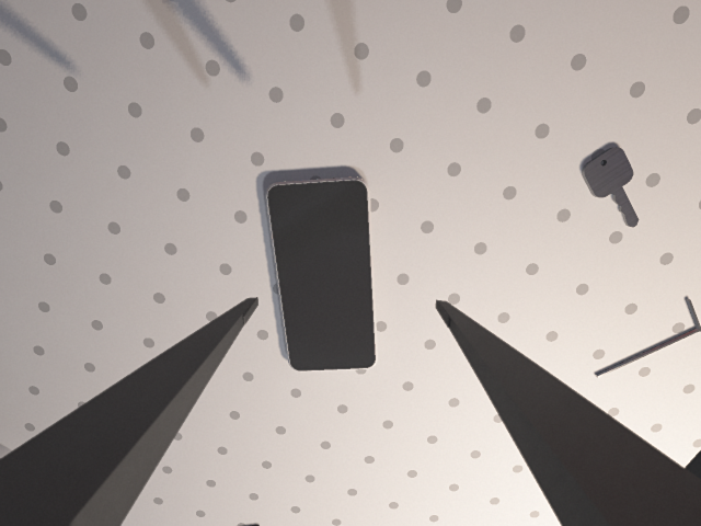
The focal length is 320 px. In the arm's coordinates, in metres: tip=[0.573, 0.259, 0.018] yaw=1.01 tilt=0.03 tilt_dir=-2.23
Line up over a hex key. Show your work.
Hex key: pixel (661, 345)
Going straight down, the gripper lands at: (351, 255)
Error right in the image ≈ 0.251 m
Error up in the image ≈ -0.070 m
Image right, in the arm's axes = (cos(yaw), sin(yaw)) = (cos(1.01), sin(1.01)) = (0.532, 0.847)
Image up, in the arm's axes = (-sin(yaw), cos(yaw)) = (-0.847, 0.532)
Move = error right × image right + error up × image up = 0.251 × (0.532, 0.847) + (-0.070) × (-0.847, 0.532) = (0.193, 0.175) m
Target = tip + move = (0.573, 0.259) + (0.193, 0.175) = (0.766, 0.434) m
Length of the move = √(0.193² + 0.175²) = 0.261 m
Lined up before moving (within 0.02 m)? 0.261 ≥ 0.02, so no
